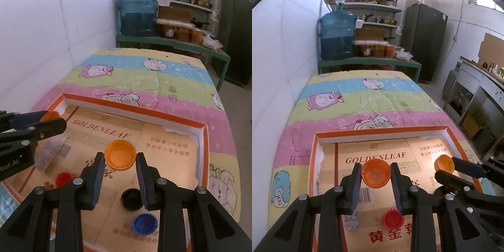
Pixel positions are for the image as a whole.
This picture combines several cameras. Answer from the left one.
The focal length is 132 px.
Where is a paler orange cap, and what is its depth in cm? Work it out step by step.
Location: (120, 154)
Opposite edges: (120, 139), (120, 171)
Apparent size = 171 - 139 = 32 px
Real size ≈ 3.0 cm
Depth = focal length * real size / apparent size = 132 * 3.0 / 32 = 12.4 cm
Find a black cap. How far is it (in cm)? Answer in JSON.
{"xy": [131, 198], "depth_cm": 14.3}
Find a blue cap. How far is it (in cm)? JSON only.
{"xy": [144, 223], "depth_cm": 12.3}
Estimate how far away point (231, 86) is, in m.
1.293
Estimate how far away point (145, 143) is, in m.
0.211
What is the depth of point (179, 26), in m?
0.645
